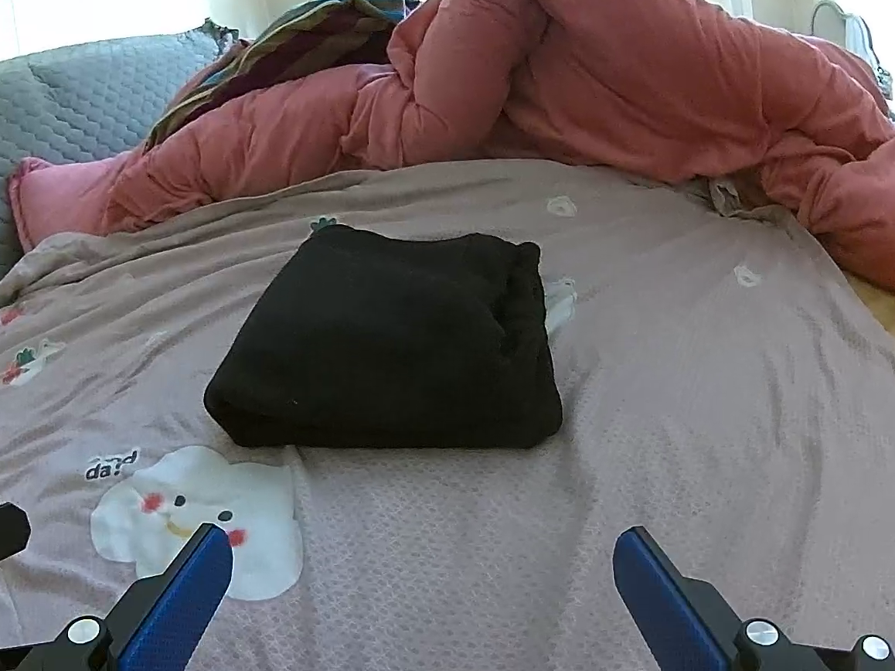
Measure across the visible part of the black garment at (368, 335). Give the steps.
True size ≈ 18.6 cm
Edge pixels: (237, 334), (546, 338)
Size in the image = √((546 − 237)² + (338 − 334)²) = 309 px
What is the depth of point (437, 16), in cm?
46.4
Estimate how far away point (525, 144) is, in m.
0.604
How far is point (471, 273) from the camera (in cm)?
31.7
